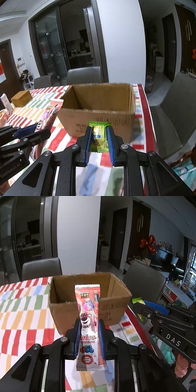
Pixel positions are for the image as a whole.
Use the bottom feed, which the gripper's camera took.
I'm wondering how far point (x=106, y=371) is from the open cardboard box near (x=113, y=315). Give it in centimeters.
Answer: approximately 18.4 centimetres
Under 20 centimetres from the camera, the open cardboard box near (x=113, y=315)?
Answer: no
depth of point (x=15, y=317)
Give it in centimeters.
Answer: approximately 28.7 centimetres
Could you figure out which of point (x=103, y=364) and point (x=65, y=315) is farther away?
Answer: point (x=65, y=315)
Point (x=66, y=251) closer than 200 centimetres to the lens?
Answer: yes
